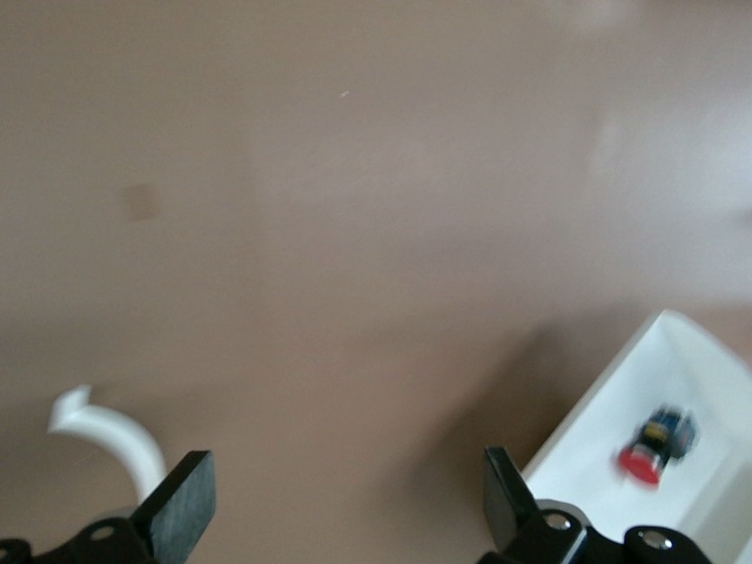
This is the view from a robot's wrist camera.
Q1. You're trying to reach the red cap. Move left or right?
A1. right

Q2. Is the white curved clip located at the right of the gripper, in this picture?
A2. no

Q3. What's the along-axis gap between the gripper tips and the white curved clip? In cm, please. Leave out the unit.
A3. 22.7

